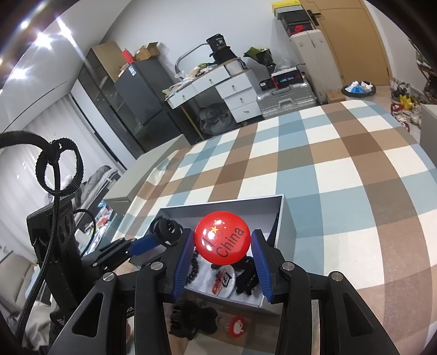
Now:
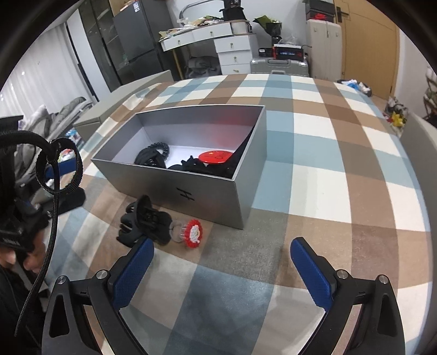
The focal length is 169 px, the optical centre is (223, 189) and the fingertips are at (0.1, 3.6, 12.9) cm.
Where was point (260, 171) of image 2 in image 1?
[291, 256]
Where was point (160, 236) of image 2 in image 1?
[207, 330]
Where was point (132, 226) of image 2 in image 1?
[181, 326]
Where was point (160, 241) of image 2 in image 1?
[208, 332]
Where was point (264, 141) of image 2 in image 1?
[290, 220]
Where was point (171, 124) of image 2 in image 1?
[197, 216]
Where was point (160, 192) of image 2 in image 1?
[202, 297]
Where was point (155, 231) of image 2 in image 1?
[202, 328]
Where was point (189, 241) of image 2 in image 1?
[234, 333]
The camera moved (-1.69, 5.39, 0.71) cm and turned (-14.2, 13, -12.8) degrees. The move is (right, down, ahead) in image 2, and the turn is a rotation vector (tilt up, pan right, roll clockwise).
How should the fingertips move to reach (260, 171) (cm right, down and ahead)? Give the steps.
Same point in image 1: (291, 256)
Lens distortion: too large to triangulate
Estimated depth ≈ 16.1 cm
Right of the camera = (x - centre x) × depth / focal length = (260 - 223) × 16.1 / 169 = 3.5 cm
Down from the camera = (y - centre y) × depth / focal length = (171 - 189) × 16.1 / 169 = -1.7 cm
From the fingertips = (right, down, depth) - fingertips = (3.5, -1.7, 16.1) - (0.1, 3.6, 12.9) = (3.4, -5.3, 3.2) cm
Would closing now pinch that exact spot? no
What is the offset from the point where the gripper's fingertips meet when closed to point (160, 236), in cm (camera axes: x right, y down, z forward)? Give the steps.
Same point in image 1: (207, 330)
Lens distortion: too large to triangulate
Estimated depth ≈ 13.5 cm
Right of the camera ≈ -5.4 cm
Down from the camera ≈ 4.1 cm
From the fingertips = (right, down, depth) - fingertips = (-5.4, 4.1, 13.5) - (0.1, 3.6, 12.9) = (-5.5, 0.5, 0.6) cm
Would closing now pinch that exact spot? no
